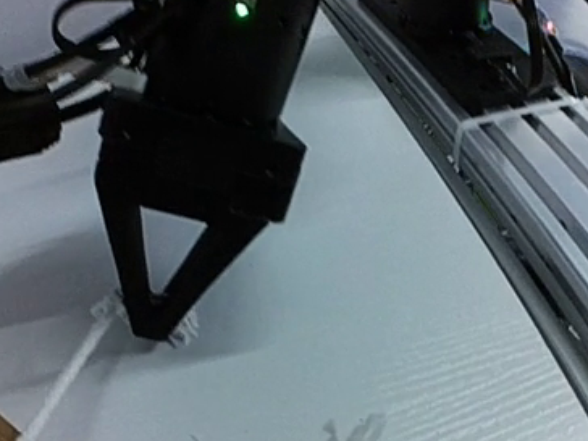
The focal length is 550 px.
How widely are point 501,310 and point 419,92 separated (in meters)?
0.164

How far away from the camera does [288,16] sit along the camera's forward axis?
17.8 centimetres

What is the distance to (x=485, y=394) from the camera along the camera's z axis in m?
0.200

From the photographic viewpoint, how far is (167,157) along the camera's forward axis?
175 millimetres

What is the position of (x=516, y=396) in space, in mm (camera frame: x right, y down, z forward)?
(87, 69, 197)

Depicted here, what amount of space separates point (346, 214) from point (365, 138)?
6.5 cm

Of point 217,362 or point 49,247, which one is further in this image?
point 49,247

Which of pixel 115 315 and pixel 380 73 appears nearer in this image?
pixel 115 315

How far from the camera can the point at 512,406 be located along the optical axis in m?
0.194

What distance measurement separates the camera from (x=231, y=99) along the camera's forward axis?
0.594 ft

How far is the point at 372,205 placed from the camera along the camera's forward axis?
28.1 centimetres

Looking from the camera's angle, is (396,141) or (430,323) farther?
(396,141)

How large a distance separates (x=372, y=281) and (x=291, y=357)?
52mm

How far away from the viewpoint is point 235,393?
0.699 ft

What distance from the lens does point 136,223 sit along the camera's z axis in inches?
7.83

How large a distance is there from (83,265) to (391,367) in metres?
0.164

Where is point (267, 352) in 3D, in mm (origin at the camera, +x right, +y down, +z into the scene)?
(-11, 55, 226)

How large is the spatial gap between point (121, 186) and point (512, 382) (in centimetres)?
16.6

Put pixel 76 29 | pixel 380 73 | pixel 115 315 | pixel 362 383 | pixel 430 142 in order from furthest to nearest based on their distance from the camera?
pixel 76 29, pixel 380 73, pixel 430 142, pixel 115 315, pixel 362 383

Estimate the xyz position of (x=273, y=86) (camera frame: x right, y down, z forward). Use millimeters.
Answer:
(-7, -46, 184)

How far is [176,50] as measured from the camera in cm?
17.7

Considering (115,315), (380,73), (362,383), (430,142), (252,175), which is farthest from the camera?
(380,73)

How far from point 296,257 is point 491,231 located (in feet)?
0.321
